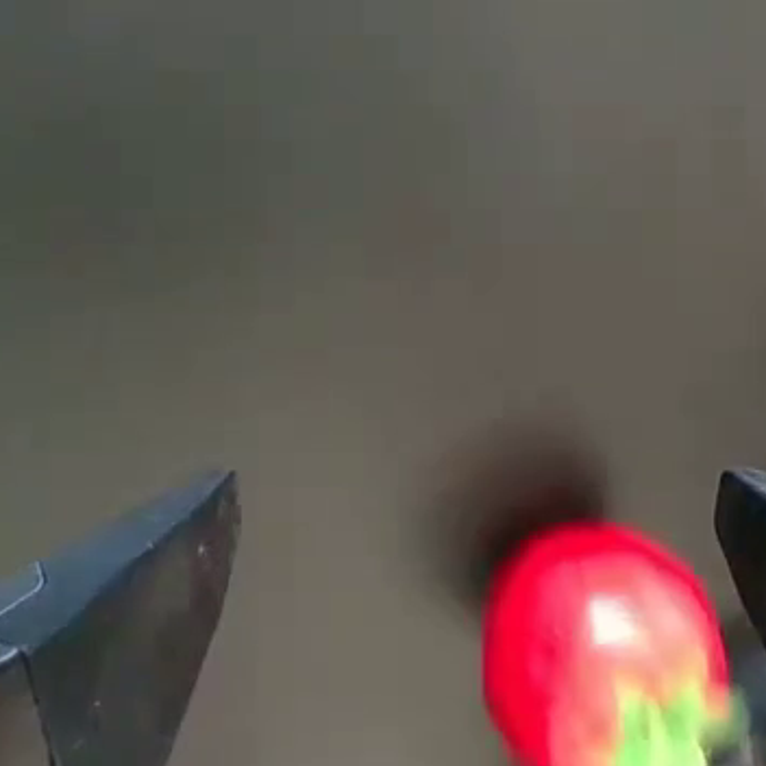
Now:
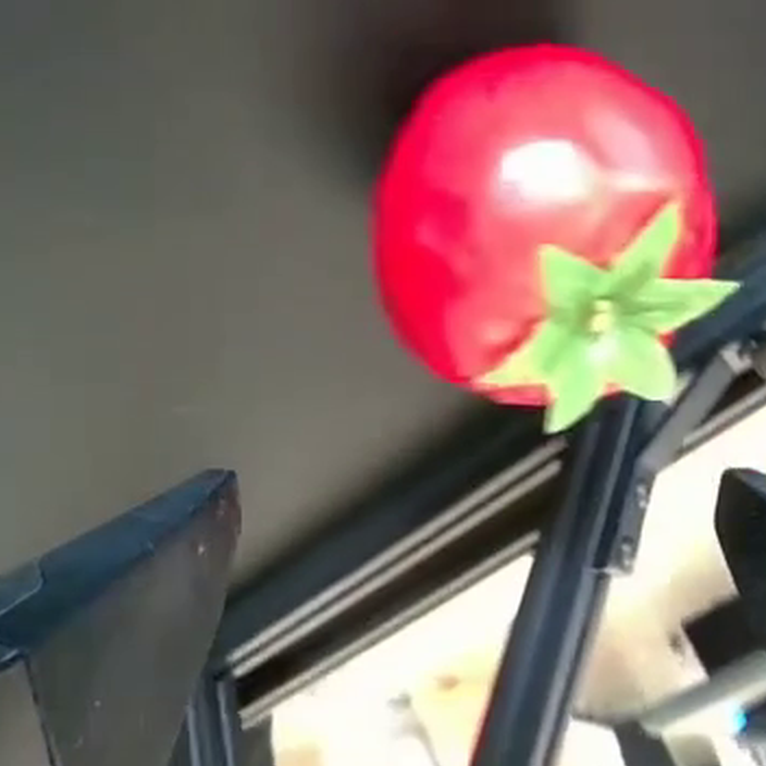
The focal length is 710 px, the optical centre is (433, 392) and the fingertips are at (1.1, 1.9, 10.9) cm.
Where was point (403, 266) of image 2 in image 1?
[508, 674]
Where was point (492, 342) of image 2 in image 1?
[574, 736]
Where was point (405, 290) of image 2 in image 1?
[508, 692]
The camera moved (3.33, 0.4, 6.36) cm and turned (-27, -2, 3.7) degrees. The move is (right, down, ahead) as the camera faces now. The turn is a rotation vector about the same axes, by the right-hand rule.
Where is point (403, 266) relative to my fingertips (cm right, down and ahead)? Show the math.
In image 1: (508, 674)
Lens distortion: small
Without the rotation = (508, 674) rotated by (27, 2, -3.7) degrees = (534, 320)
Parallax in x = 534 - 403 = 131 px
Pixels from centre = 534 - 433 = 101 px
Depth = (focal length × move right - pixels from centre × move ahead) / parallax = (710 × 3.33 - 101 × 6.36) / 131 = (2364.3 - 642.36) / 131 = 1721.94 / 131 = 13.1 cm
Right of the camera = (x - centre x) × depth / focal length = (403 - 433) × 13.1 / 710 = -0.6 cm
Down from the camera = (y - centre y) × depth / focal length = (266 - 392) × 13.1 / 710 = -2.3 cm
Offset = (right, down, depth) - fingertips = (-0.6, -2.3, 13.1) - (1.1, 1.9, 10.9) = (-1.7, -4.2, 2.2) cm
Would closing now pinch that exact spot? no
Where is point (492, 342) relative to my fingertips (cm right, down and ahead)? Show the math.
In image 1: (574, 736)
Lens distortion: small
Without the rotation = (574, 736) rotated by (27, 2, -3.7) degrees = (595, 370)
Parallax in x = 595 - 492 = 103 px
Pixels from centre = 595 - 433 = 162 px
Depth = (focal length × move right - pixels from centre × move ahead) / parallax = (710 × 3.33 - 162 × 6.36) / 103 = (2364.3 - 1030.32) / 103 = 1333.98 / 103 = 13.0 cm
Right of the camera = (x - centre x) × depth / focal length = (492 - 433) × 13.0 / 710 = 1.1 cm
Down from the camera = (y - centre y) × depth / focal length = (342 - 392) × 13.0 / 710 = -0.9 cm
Offset = (right, down, depth) - fingertips = (1.1, -0.9, 13.0) - (1.1, 1.9, 10.9) = (0.0, -2.8, 2.1) cm
Would closing now pinch that exact spot? no
